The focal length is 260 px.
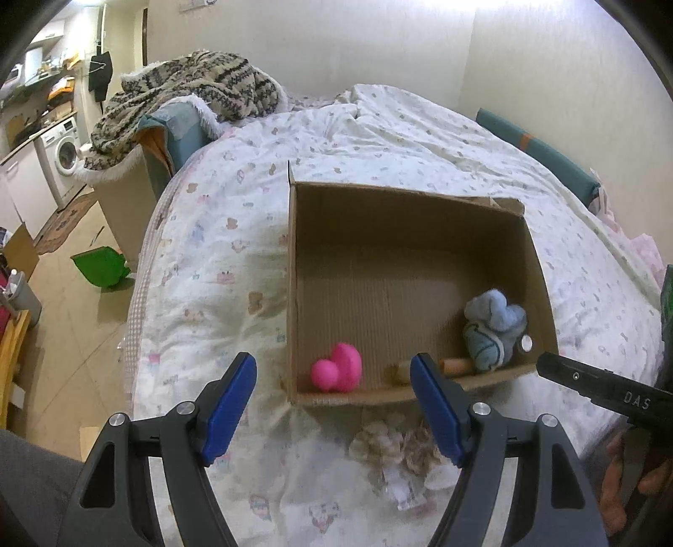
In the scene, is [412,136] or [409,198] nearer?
[409,198]

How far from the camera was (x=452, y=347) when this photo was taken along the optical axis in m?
0.285

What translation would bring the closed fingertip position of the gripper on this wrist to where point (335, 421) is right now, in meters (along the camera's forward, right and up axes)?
(0.090, 0.002, -0.092)

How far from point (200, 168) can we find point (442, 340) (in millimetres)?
487

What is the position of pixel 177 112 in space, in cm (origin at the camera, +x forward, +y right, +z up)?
(34.9, -30.1, 33.6)

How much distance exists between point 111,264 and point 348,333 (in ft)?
3.407

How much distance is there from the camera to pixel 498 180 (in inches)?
27.48

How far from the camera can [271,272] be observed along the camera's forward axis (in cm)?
33.2

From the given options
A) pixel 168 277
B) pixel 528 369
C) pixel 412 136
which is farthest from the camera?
pixel 412 136

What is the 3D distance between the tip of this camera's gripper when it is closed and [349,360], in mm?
108

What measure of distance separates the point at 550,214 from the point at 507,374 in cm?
75.4

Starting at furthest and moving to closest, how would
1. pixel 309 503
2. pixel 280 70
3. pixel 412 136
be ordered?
pixel 280 70 > pixel 412 136 > pixel 309 503

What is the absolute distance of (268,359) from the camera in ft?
0.851

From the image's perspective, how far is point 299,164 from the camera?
59.7cm

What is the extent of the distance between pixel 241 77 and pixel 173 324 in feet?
2.738

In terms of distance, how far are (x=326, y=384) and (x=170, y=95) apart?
677 millimetres

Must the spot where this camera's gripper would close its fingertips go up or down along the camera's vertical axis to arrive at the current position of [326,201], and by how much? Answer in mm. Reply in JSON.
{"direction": "up", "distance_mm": 116}

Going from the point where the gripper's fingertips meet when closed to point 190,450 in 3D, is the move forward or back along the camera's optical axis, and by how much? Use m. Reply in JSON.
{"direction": "back", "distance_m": 0.077}

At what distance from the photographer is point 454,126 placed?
3.184 ft

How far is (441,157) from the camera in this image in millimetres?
771

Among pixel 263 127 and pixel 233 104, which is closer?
pixel 233 104

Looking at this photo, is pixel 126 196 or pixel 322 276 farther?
pixel 126 196

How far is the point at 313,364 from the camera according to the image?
0.236 m

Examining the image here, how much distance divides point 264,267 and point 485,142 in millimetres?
1178

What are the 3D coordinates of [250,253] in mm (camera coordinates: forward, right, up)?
(346, -115, 47)

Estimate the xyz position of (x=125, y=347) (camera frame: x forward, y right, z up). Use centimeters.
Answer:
(27.3, -29.5, -8.6)

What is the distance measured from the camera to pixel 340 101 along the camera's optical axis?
110.3 cm
